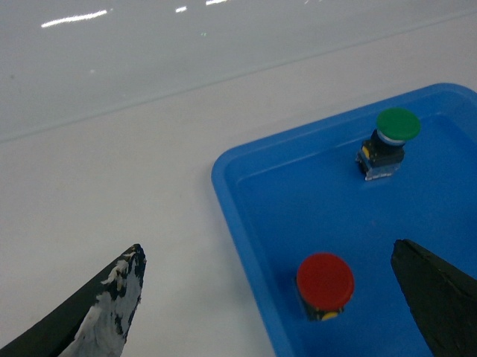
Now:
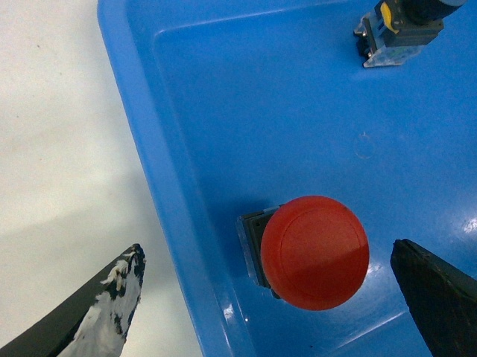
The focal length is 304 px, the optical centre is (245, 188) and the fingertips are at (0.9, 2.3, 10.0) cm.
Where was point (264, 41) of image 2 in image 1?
[301, 174]
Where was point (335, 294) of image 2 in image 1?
[337, 295]
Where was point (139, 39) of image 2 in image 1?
[230, 186]
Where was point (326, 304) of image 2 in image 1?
[333, 301]
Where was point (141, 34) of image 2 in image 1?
[231, 183]
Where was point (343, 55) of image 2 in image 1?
[352, 174]
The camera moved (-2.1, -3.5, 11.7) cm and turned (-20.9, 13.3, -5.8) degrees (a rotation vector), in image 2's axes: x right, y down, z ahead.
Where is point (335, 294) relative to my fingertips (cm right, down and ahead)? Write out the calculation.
Same point in image 1: (337, 295)
Lens distortion: small
Corrected for the turn = (337, 295) rotated by (20.9, -13.3, 5.8) degrees = (255, 182)
Disparity in y = 182 - 294 = -112 px
Pixels from centre = 182 - 188 = -6 px
Depth = (focal length * move down - pixels from centre * move ahead) / disparity = (304 * (-3.5) - (-6) * 11.7) / (-112) = (-1064 - (-70.2)) / (-112) = -993.8 / (-112) = 8.9 cm
Right of the camera = (x - centre x) * depth / focal length = (335 - 245) * 8.9 / 304 = 2.6 cm
Down from the camera = (y - centre y) * depth / focal length = (294 - 188) * 8.9 / 304 = 3.1 cm
From the fingertips = (right, down, depth) - fingertips = (2.6, 3.1, 8.9) - (0.9, 2.3, 10.0) = (1.7, 0.8, -1.1) cm
Is that point where the fingertips would close? yes
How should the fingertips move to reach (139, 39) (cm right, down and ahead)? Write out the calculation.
Same point in image 1: (230, 186)
Lens distortion: small, but the parallax is too slight for a reliable depth
Depth by eye ≈ 16.8 cm
Right of the camera ≈ -5.9 cm
Down from the camera ≈ -8.4 cm
From the fingertips = (right, down, depth) - fingertips = (-5.9, -8.4, 16.8) - (0.9, 2.3, 10.0) = (-6.8, -10.7, 6.8) cm
Is that point where the fingertips would close? no
